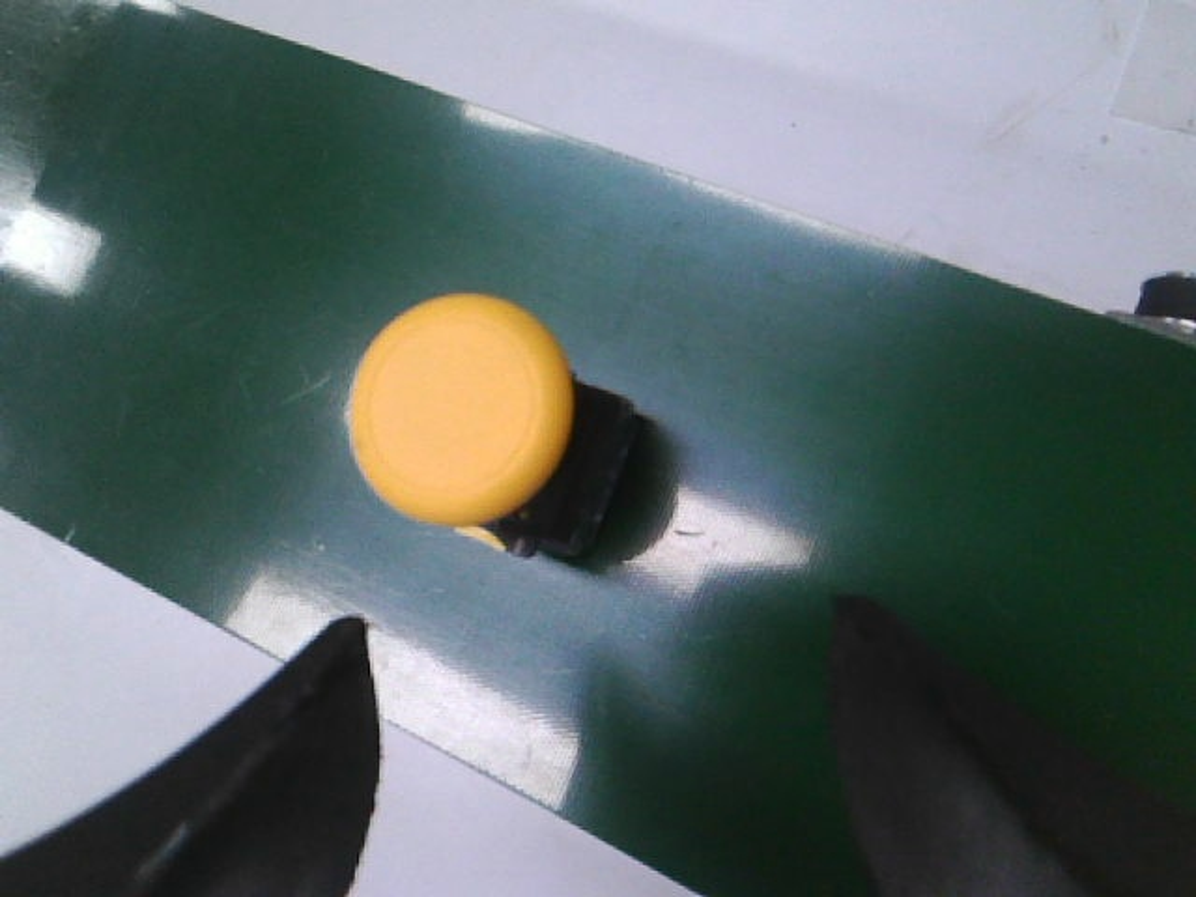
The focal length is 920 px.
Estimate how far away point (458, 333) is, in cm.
15.1
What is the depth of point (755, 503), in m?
0.210
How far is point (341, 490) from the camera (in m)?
0.230
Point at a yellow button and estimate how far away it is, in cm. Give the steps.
Location: (462, 387)
Edge pixels: (461, 294), (461, 526)
Size in the image = 526 - 294 = 232 px
Physical size: about 3.9 cm
Distance from the camera = focal length * physical size / size in the image = 920 * 3.9 / 232 = 15.5 cm
